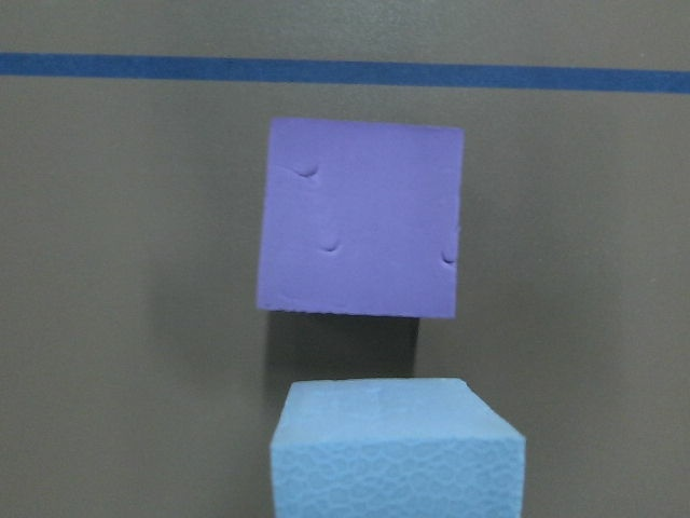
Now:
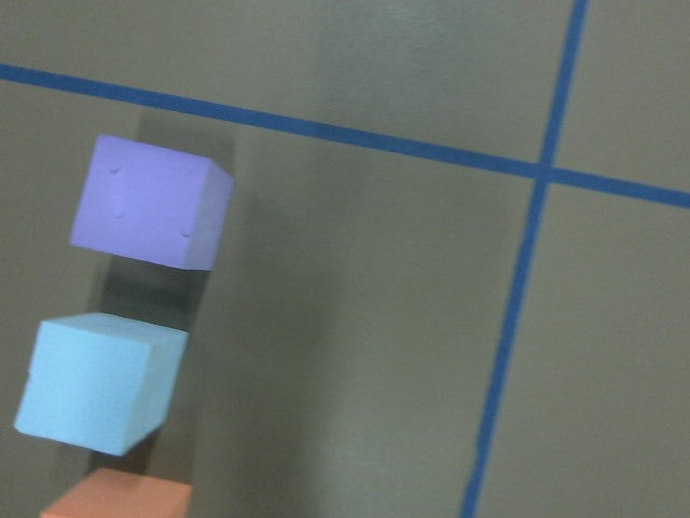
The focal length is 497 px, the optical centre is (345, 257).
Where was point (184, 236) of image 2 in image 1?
[448, 263]
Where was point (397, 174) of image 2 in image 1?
[658, 123]
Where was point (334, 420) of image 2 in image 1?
[638, 498]
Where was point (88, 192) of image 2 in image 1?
[272, 216]
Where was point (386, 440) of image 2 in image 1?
out of view
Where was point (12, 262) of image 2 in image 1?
[116, 349]
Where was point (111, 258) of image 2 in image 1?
[266, 316]
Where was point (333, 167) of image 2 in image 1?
[566, 128]
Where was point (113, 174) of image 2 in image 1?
[309, 178]
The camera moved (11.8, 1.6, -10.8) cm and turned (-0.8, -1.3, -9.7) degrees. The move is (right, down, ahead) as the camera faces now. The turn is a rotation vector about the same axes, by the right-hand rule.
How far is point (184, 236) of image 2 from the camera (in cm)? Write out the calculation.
In image 1: (448, 263)
Lens distortion: small
Corrected for the turn = (448, 263) rotated by (0.8, 1.3, 9.7) degrees = (458, 274)
Shift in x = 458 − 184 = 274 px
Pixels from centre = 458 − 345 = 113 px
Depth = (focal length × move right − pixels from centre × move ahead) ÷ shift = (497 × 11.8 − 113 × (-10.8)) ÷ 274 = (5864.6 − (-1220.4)) ÷ 274 = 7085 ÷ 274 = 25.9 cm
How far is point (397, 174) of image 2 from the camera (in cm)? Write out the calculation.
In image 1: (658, 123)
Lens distortion: small
Corrected for the turn = (658, 123) rotated by (0.8, 1.3, 9.7) degrees = (694, 170)
Shift in x = 694 − 397 = 297 px
Pixels from centre = 694 − 345 = 349 px
Depth = (focal length × move right − pixels from centre × move ahead) ÷ shift = (497 × 11.8 − 349 × (-10.8)) ÷ 297 = (5864.6 − (-3769.2)) ÷ 297 = 9633.8 ÷ 297 = 32.4 cm
